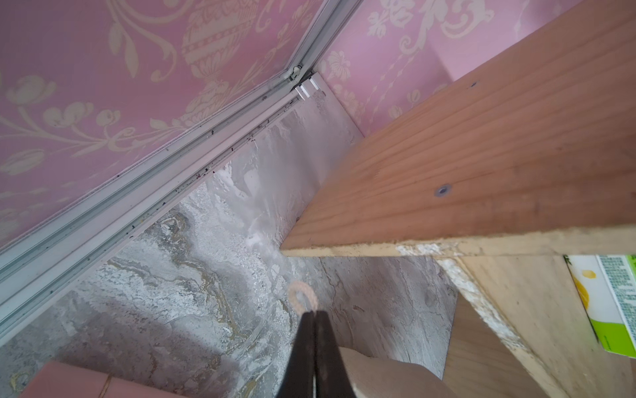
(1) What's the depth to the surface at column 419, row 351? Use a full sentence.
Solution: From the viewpoint of this photo, the surface at column 419, row 351 is 38.4 centimetres away.
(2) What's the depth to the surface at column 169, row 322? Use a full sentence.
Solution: From the viewpoint of this photo, the surface at column 169, row 322 is 21.7 centimetres away.
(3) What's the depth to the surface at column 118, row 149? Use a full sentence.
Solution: From the viewpoint of this photo, the surface at column 118, row 149 is 21.1 centimetres away.
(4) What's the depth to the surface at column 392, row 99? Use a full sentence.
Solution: From the viewpoint of this photo, the surface at column 392, row 99 is 37.2 centimetres away.
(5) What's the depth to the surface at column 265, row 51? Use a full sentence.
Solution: From the viewpoint of this photo, the surface at column 265, row 51 is 28.8 centimetres away.
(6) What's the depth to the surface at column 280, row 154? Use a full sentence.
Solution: From the viewpoint of this photo, the surface at column 280, row 154 is 31.6 centimetres away.
